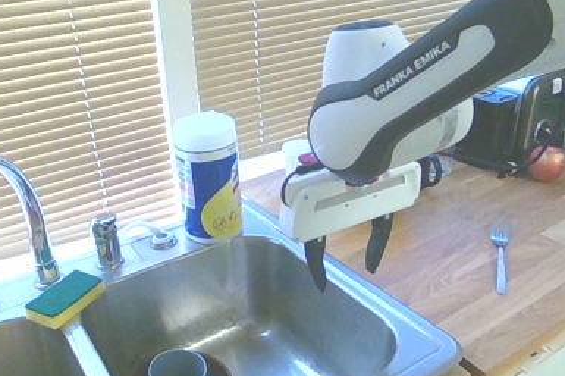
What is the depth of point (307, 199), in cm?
68.9
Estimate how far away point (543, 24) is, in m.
0.404
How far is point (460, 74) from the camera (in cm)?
44.5
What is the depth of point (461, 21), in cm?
43.7
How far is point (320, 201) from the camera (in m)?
0.704
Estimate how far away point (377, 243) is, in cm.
78.5
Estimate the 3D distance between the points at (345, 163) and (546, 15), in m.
0.211
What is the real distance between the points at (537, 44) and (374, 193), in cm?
35.3
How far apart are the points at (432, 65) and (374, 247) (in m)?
0.388
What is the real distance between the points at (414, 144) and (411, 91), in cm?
9.1
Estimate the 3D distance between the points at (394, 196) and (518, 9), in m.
0.380
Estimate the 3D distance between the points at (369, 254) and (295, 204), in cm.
18.7
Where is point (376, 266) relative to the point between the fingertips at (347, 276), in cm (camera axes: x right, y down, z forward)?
4.1, -1.4, 0.3
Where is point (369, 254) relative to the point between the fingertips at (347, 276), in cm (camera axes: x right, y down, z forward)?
3.3, -2.9, 1.0
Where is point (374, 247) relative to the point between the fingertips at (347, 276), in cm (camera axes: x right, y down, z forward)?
3.7, -4.2, -0.7
